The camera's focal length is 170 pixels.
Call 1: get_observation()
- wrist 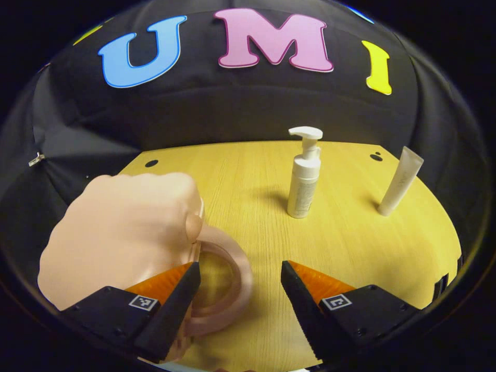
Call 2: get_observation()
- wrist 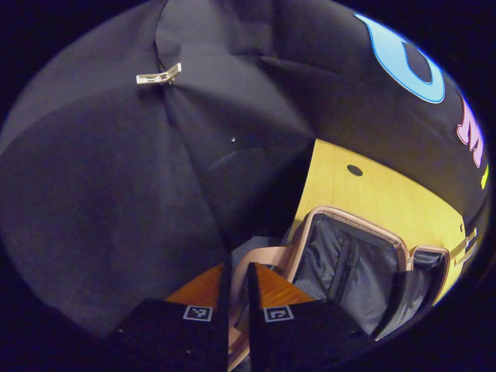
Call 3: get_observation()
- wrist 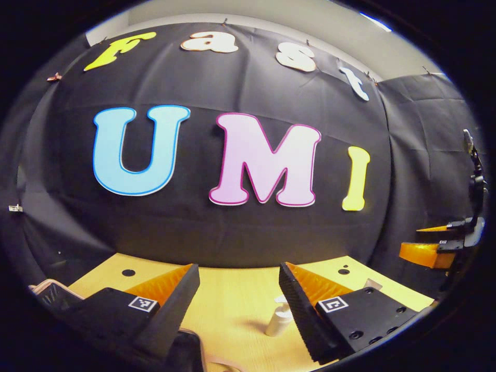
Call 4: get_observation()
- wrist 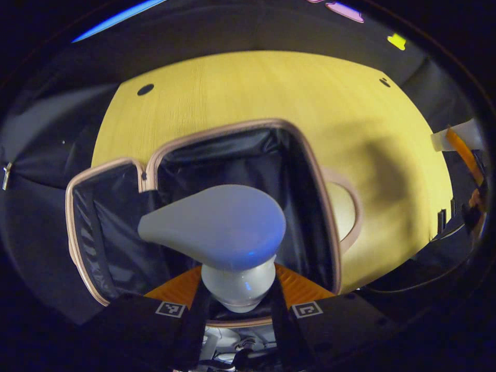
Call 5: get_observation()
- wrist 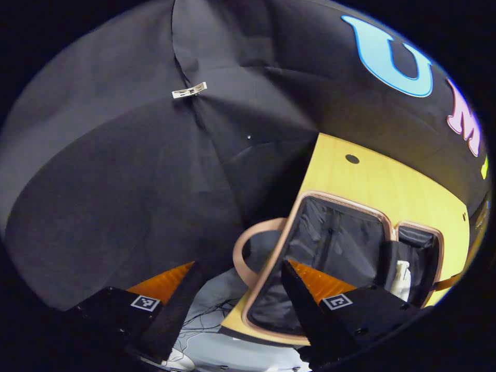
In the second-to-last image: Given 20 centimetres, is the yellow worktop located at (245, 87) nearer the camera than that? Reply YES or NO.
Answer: NO
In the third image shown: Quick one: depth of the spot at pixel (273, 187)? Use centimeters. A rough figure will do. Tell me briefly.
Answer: That's 53 centimetres.
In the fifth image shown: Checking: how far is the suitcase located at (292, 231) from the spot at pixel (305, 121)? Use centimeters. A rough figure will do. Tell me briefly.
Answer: roughly 50 centimetres
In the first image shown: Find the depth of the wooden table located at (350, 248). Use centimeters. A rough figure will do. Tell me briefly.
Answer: I'd say 25 centimetres.
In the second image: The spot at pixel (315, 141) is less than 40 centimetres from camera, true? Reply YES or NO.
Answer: NO
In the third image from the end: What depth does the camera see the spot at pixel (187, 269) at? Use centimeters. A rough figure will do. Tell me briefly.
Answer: Roughly 12 centimetres from the viewpoint.
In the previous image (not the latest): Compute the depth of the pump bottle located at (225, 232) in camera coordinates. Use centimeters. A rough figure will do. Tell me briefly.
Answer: 6 centimetres.
